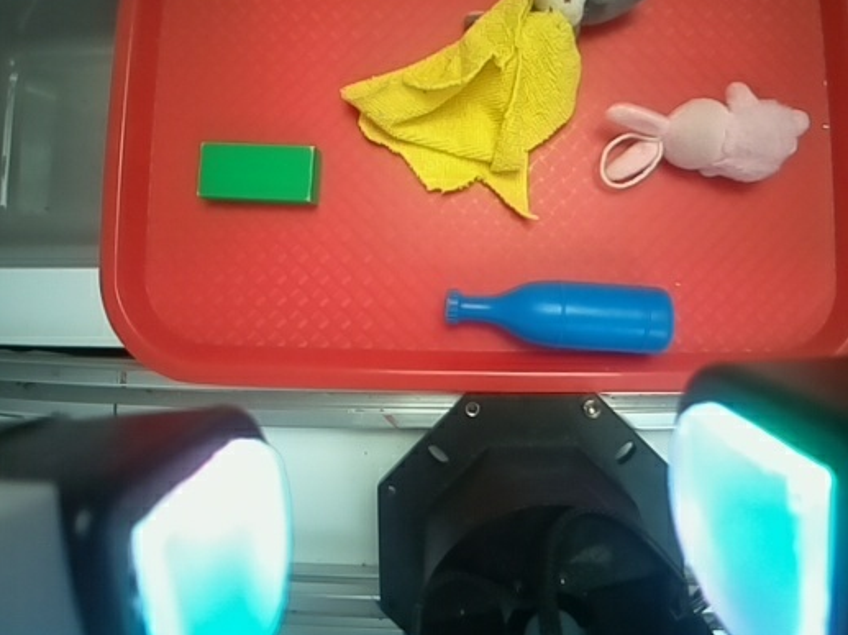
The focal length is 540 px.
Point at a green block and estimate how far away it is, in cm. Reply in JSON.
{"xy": [258, 171], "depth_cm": 27.1}
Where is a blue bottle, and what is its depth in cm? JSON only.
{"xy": [561, 317], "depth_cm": 25.8}
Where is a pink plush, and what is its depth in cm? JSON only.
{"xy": [715, 133], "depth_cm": 25.8}
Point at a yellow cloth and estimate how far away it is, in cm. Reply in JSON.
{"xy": [476, 107], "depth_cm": 26.8}
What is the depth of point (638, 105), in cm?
28.5
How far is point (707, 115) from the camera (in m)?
0.26
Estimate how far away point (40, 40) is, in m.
0.29
